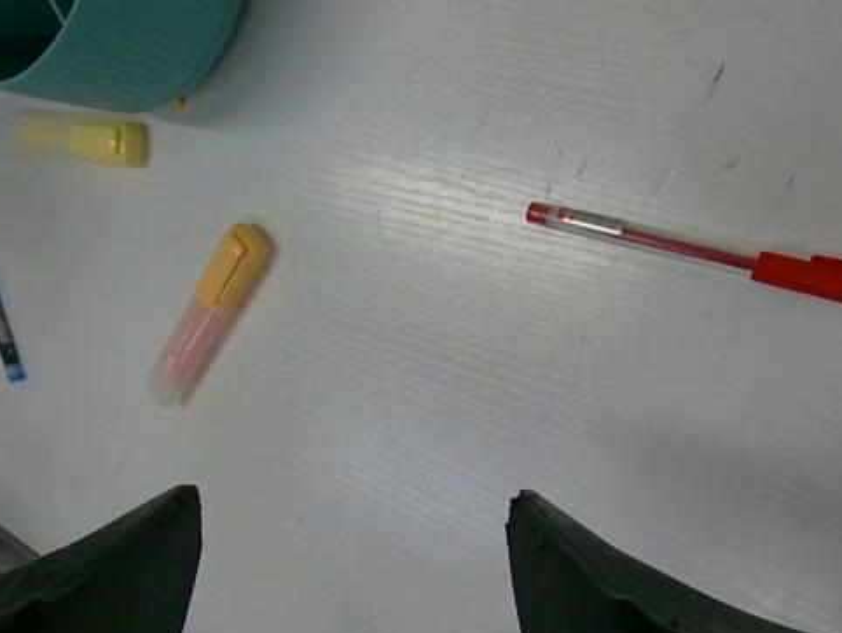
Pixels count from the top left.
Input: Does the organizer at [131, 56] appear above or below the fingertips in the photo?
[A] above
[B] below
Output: A
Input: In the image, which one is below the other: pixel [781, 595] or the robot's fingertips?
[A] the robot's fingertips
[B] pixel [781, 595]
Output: B
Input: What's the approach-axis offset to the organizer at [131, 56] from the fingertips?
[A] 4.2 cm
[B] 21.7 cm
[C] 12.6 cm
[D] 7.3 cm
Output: B
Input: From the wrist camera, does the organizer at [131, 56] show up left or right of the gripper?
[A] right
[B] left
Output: B
